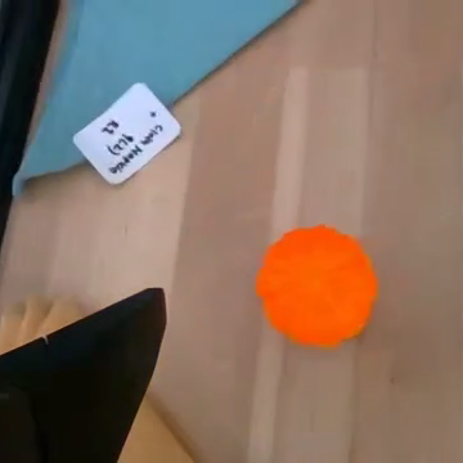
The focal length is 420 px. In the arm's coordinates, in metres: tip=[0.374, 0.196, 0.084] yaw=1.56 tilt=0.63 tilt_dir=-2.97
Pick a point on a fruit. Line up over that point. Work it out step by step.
Fruit: at (315, 286)
Going straight down, the gripper lands at: (325, 322)
Gap right in the image ~ -0.004 m
Gap up in the image ~ 0.014 m
Image right, in the arm's axes = (cos(yaw), sin(yaw)) = (cos(1.56), sin(1.56)) = (0.011, 1.000)
Image up, in the arm's axes = (-sin(yaw), cos(yaw)) = (-1.000, 0.011)
Move = gap right * image right + gap up * image up = -0.004 * (0.011, 1.000) + 0.014 * (-1.000, 0.011) = (-0.014, -0.004) m
Goal = tip + move = (0.374, 0.196) + (-0.014, -0.004) = (0.360, 0.192) m
Distance to move = sqrt((-0.014)**2 + (-0.004)**2) = 0.015 m
Already lined up (within 0.02 m)? 0.015 < 0.02, so yes
